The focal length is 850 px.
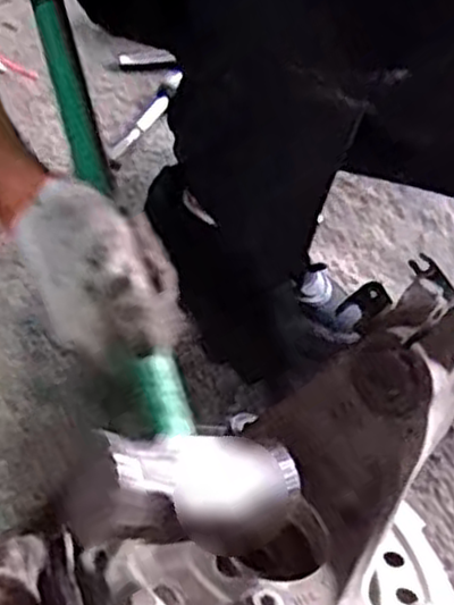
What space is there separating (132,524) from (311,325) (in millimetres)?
377

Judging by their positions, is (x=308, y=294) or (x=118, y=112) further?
(x=118, y=112)

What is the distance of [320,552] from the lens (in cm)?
54.6

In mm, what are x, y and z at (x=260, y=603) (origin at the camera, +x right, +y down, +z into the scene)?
(20, 181, 514)

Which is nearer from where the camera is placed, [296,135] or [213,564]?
[213,564]

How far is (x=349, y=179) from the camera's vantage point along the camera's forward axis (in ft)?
3.107

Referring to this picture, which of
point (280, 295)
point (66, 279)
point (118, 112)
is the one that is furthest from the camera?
point (118, 112)

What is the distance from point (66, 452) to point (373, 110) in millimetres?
366

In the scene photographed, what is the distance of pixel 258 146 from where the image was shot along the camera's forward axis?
27.11 inches

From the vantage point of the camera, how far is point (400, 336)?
0.550 meters

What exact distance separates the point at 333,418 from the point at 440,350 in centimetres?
8.5

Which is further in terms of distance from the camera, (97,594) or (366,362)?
(366,362)

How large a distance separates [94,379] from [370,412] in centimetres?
26.1

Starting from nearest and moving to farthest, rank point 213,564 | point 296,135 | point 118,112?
point 213,564
point 296,135
point 118,112

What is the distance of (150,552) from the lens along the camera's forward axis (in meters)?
0.529

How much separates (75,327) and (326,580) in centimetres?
23.1

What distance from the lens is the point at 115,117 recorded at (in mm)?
963

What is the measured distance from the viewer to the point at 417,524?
66.4 centimetres

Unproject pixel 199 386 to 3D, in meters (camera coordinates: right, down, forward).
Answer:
(-0.026, 0.078, 0.790)

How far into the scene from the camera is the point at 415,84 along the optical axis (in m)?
0.657

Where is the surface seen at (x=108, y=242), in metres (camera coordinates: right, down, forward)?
(-0.064, -0.032, 0.452)

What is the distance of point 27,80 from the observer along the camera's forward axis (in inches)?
39.33

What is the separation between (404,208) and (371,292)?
0.351m
